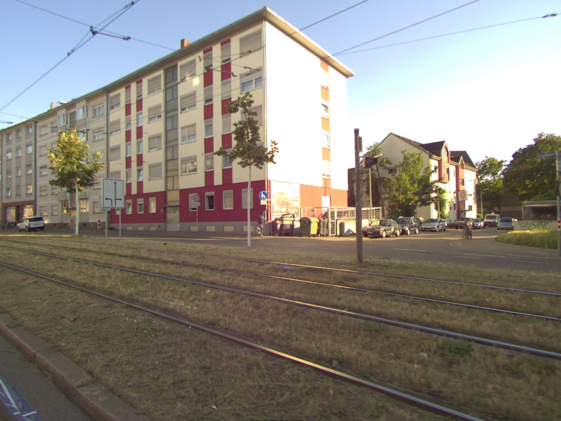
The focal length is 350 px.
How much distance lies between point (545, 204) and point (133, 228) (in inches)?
1521

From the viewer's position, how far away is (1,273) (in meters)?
8.13

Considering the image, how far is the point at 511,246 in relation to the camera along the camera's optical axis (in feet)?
53.6

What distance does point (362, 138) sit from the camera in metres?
9.01

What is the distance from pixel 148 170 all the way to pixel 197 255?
2642 cm

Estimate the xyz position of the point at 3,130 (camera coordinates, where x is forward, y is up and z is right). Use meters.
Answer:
(55.21, 12.35, -44.01)

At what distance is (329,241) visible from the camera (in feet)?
70.5

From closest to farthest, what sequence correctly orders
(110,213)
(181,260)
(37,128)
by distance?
(181,260)
(110,213)
(37,128)

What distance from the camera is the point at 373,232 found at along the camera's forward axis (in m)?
26.3

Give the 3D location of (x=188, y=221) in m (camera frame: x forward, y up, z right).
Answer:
(30.76, -0.93, -8.15)

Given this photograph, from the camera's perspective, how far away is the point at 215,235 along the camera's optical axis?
2644 cm

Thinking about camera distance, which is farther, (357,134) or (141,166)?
(141,166)

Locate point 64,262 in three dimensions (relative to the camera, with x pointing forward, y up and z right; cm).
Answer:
(940, -138, -582)

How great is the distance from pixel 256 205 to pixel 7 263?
57.7 ft

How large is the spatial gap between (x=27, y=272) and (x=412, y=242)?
17927mm

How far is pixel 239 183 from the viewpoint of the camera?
1068 inches

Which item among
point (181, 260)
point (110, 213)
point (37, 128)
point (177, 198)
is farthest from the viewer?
point (37, 128)

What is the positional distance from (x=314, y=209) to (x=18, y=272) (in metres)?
21.7

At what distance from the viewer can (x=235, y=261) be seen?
31.3ft

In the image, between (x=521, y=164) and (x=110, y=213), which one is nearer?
(x=110, y=213)

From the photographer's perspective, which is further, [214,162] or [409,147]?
[409,147]

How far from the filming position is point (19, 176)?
5312 cm

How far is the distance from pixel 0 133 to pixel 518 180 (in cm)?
7685
